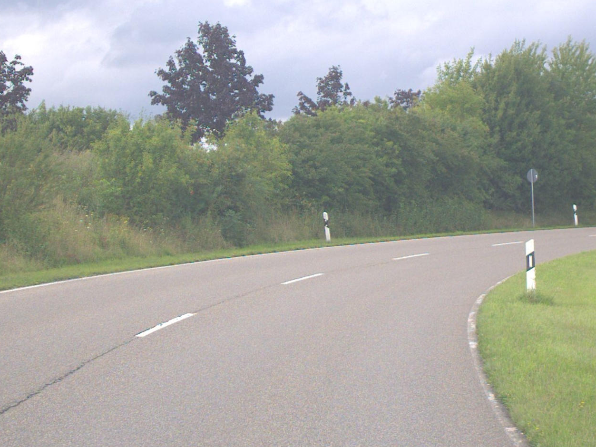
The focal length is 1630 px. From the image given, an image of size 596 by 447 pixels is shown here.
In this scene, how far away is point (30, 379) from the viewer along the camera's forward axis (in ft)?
45.5

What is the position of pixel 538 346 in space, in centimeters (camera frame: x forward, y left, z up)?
(1714, -252, -128)

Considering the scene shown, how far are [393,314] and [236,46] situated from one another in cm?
4734

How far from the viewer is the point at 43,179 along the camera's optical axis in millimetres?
36381

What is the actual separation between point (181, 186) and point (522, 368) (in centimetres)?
3212

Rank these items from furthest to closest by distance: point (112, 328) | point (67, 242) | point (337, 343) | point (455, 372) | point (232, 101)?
point (232, 101)
point (67, 242)
point (112, 328)
point (337, 343)
point (455, 372)

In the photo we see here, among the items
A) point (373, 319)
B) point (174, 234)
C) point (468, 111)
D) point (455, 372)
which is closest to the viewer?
point (455, 372)

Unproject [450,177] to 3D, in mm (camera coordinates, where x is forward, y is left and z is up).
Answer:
(72235, -6748, 2027)

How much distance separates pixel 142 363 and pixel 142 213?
29.9m

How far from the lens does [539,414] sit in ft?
38.0

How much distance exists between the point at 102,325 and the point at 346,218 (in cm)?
3897

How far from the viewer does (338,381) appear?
14.1 metres

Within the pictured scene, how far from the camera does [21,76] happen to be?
4919cm

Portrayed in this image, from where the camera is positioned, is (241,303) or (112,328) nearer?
(112,328)

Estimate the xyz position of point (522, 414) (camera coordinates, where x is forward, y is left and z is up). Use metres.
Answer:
(11.90, -1.63, -1.38)

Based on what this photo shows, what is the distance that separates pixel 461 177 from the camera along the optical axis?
72.4m

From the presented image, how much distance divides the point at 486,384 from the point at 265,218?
37320mm

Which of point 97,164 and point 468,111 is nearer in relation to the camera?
point 97,164

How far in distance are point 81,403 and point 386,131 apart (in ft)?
173

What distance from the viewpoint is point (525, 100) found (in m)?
78.6

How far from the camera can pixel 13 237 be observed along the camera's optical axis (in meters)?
36.4

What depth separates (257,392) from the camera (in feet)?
43.6

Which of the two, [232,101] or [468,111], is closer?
[232,101]
